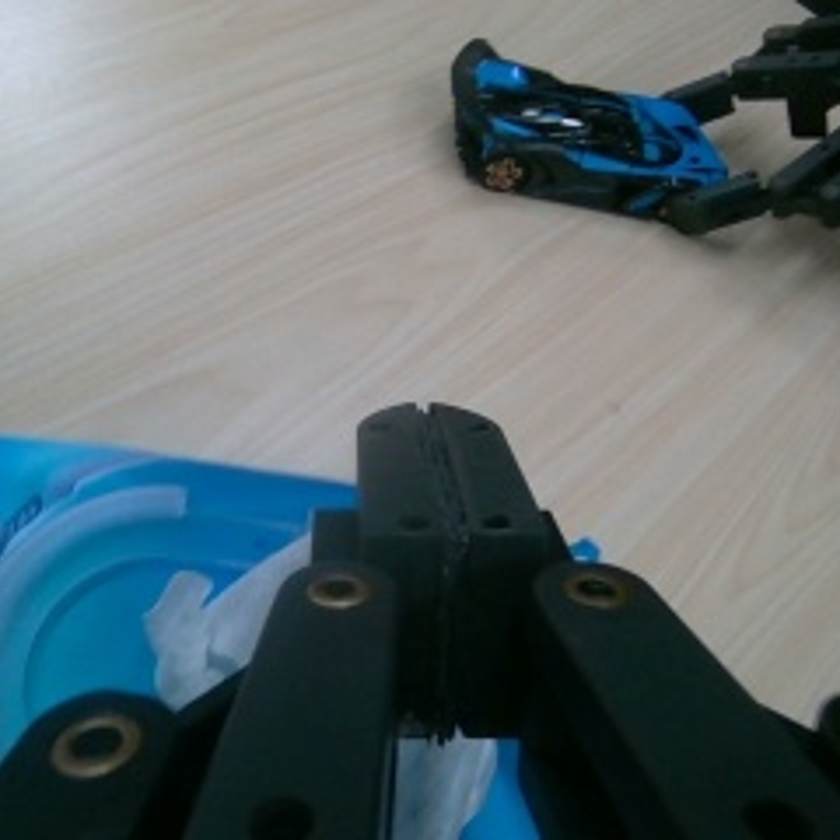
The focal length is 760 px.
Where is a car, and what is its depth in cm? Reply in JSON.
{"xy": [575, 145], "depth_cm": 35.0}
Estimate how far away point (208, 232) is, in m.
0.313
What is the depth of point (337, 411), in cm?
28.4
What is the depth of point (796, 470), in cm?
31.6
